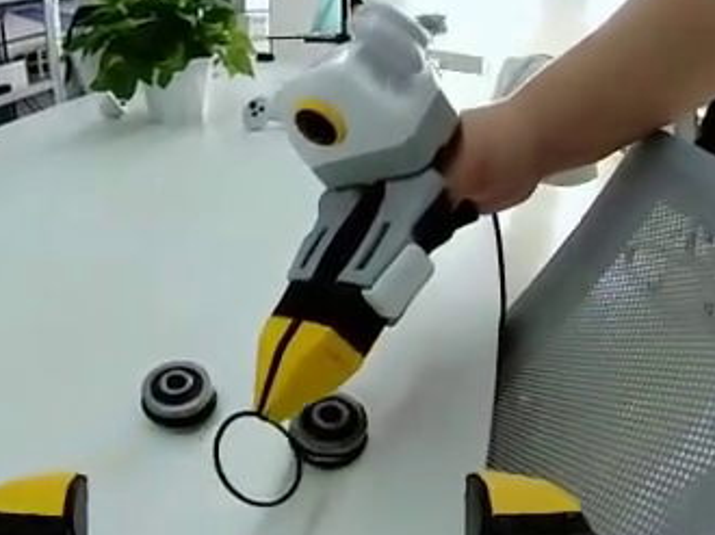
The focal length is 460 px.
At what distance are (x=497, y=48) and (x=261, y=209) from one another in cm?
501.1

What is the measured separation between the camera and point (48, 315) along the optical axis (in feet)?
1.009

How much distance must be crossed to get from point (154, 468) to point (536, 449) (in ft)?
0.705

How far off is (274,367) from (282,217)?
293mm

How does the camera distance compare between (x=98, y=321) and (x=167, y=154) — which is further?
(x=167, y=154)

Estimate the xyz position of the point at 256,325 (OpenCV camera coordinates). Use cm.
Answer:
(-7.1, 4.2, 32.0)

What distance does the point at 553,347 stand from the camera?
0.290 m

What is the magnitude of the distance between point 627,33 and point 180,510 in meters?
0.374

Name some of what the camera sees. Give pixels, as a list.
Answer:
- mesh chair (696, 393)
- ring (258, 460)

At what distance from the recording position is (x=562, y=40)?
4.355m

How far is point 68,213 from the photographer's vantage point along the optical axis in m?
0.466

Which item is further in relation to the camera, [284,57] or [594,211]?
[284,57]

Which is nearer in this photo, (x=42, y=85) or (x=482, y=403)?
(x=482, y=403)

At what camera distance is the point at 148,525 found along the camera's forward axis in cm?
18.1

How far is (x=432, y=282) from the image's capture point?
15.30 inches

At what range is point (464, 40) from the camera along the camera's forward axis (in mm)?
4589

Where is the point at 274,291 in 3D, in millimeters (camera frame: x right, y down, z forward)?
(-66, 19, 358)

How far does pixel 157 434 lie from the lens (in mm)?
231
